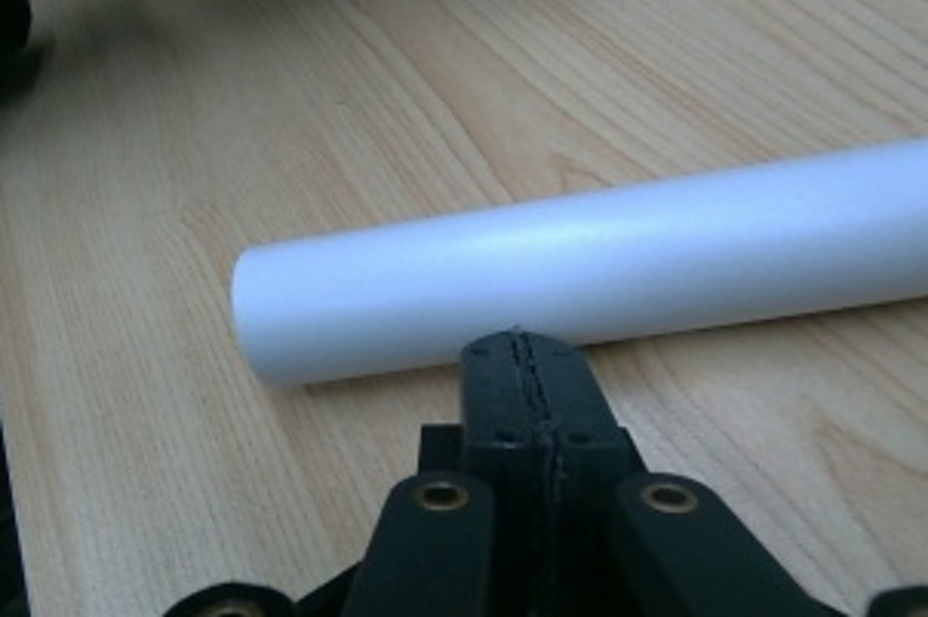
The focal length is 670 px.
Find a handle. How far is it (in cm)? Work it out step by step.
Position in the image: (671, 256)
Edge pixels: (666, 183), (689, 328)
Span in the image = √((689 - 666)² + (328 - 183)²) = 147 px
Physical span ≈ 2.4 cm
Depth = focal length · physical span / span in the image = 670 · 2.4 / 147 = 10.9 cm
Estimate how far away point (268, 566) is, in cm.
11.0
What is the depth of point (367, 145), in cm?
15.5
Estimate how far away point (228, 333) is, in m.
0.136
